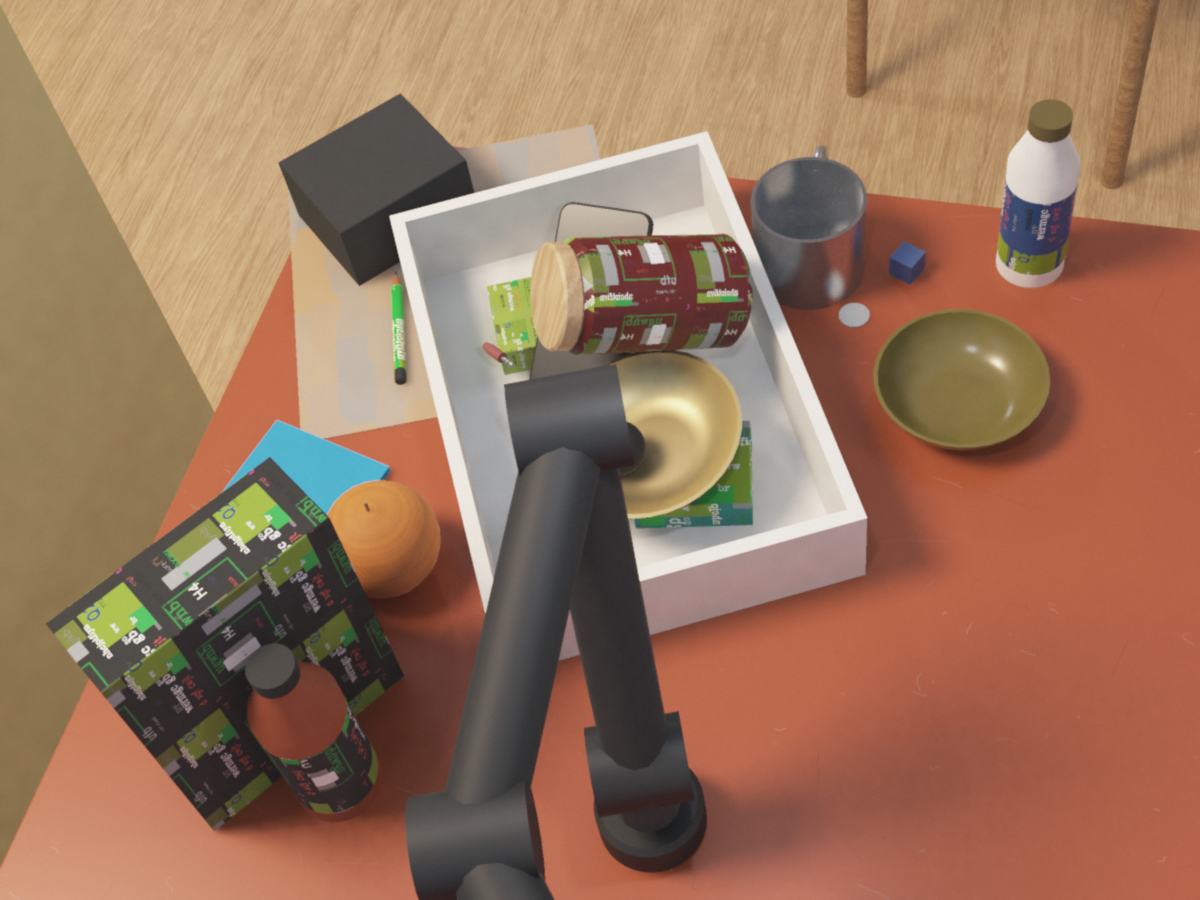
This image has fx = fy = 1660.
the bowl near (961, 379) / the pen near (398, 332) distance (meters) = 0.4
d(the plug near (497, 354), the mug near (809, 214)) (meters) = 0.3
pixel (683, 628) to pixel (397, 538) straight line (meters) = 0.2
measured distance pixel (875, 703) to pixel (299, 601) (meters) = 0.4
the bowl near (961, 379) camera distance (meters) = 1.2
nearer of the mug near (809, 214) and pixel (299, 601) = pixel (299, 601)
